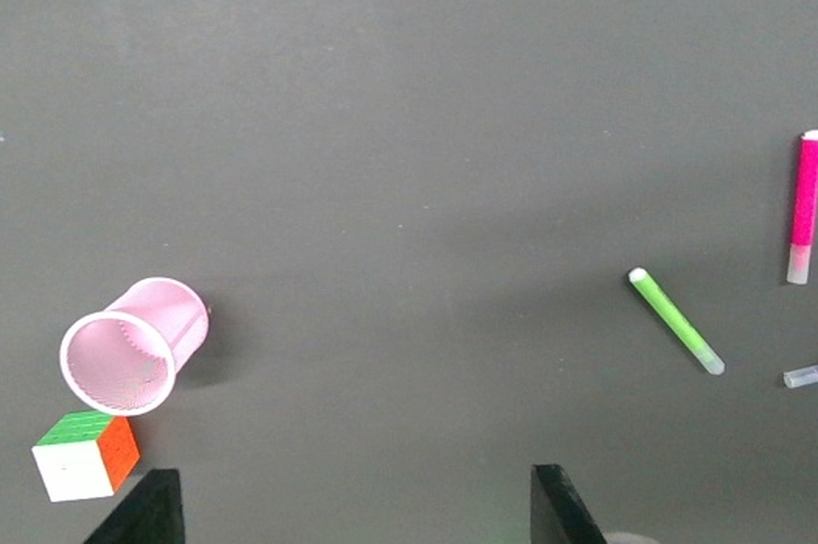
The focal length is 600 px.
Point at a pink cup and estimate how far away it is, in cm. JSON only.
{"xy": [132, 353], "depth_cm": 53.5}
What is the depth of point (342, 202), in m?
0.522
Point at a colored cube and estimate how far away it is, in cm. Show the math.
Location: (89, 456)
Opposite edges: (72, 414), (103, 497)
Size in the image = sqrt((103 - 72)^2 + (497 - 414)^2) = 89 px
True size: about 8.8 cm
Depth = focal length * true size / size in the image = 600 * 8.8 / 89 = 59.3 cm
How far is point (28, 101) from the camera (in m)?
0.501
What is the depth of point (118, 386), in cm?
50.5
